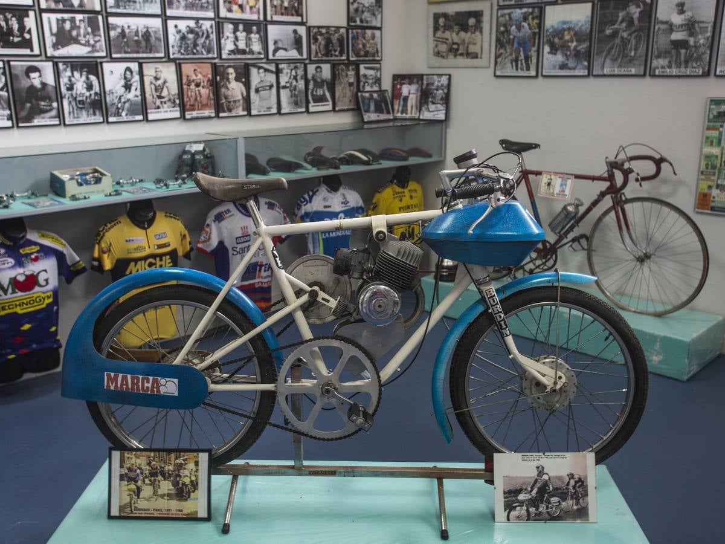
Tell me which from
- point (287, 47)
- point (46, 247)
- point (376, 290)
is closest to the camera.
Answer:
point (376, 290)

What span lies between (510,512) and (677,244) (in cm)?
260

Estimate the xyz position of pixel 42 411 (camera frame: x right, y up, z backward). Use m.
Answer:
(-1.56, -0.68, -3.46)

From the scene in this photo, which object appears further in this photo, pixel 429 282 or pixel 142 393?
pixel 429 282

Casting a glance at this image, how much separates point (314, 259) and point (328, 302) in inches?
6.1

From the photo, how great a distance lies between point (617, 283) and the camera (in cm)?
454

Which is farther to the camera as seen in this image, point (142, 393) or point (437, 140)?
point (437, 140)

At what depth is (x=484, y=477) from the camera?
7.56 ft

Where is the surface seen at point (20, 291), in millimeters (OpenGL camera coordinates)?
(-1679, -93, -3476)

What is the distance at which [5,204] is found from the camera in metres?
3.39

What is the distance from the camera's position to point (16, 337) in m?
3.51

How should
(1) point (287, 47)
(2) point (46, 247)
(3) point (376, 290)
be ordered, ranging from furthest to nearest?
(1) point (287, 47) > (2) point (46, 247) > (3) point (376, 290)

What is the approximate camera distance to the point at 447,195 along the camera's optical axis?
2165mm

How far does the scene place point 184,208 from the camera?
14.2 feet

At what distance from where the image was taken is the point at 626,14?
13.6 ft

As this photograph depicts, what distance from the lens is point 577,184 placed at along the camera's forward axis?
4539 millimetres

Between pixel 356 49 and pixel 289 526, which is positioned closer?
pixel 289 526

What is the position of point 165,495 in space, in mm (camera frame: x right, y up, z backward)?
(-621, -702, -2233)

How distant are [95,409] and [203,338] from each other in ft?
1.40

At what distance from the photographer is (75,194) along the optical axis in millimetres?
3601

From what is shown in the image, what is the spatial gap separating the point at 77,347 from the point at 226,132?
8.11ft

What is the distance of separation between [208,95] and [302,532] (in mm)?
2969

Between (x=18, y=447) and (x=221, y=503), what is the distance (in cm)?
131
